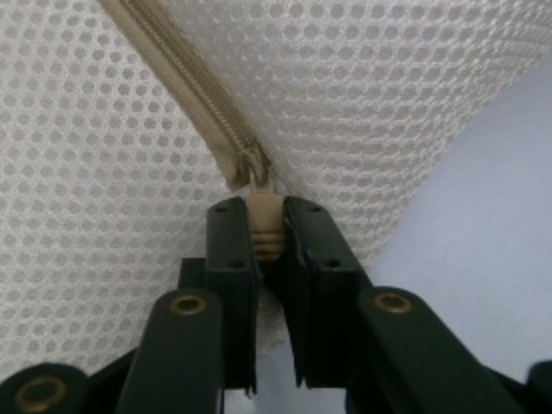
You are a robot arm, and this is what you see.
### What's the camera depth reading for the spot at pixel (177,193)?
approximately 11.1 cm

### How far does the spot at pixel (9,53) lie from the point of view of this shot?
approximately 10.7 cm

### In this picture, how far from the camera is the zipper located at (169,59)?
approximately 11.0 cm

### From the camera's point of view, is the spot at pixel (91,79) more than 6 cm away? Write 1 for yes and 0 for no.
1

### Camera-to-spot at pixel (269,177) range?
approximately 11.3 cm

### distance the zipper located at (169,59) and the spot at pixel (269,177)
approximately 4.0 cm

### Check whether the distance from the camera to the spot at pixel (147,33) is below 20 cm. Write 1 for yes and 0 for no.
1

